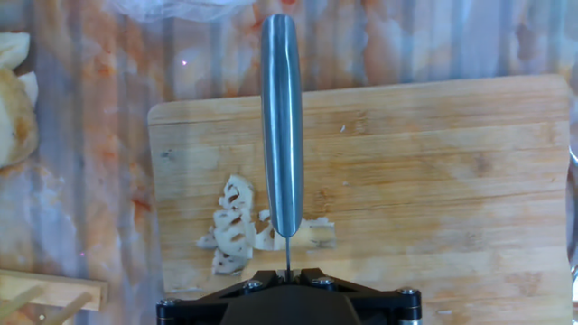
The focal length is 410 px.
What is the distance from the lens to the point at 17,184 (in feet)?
1.186

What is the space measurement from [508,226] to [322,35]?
21.9cm

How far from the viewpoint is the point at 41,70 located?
35.3cm

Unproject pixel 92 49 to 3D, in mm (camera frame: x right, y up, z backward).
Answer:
(-171, 102, -350)

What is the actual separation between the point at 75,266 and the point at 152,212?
3.38 inches

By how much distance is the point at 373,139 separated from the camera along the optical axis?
331 millimetres

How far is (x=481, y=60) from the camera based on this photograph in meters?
0.339

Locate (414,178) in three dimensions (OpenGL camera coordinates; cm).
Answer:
(9.9, -0.8, -33.2)

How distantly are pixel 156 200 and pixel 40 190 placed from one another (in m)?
0.111

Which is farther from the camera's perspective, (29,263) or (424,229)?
(29,263)

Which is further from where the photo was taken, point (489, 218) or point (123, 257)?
point (123, 257)

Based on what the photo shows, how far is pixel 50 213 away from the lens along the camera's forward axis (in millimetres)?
363

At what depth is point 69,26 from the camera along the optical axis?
349 mm

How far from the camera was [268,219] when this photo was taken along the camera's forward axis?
334 mm

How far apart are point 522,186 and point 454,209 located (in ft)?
0.186

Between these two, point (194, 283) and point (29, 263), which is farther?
point (29, 263)

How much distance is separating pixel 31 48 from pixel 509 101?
1.320 ft

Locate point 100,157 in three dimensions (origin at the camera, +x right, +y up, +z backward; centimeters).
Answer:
(-16.7, 0.9, -35.8)

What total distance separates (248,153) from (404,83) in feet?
0.469

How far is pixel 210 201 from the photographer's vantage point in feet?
1.115

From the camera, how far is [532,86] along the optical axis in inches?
12.79
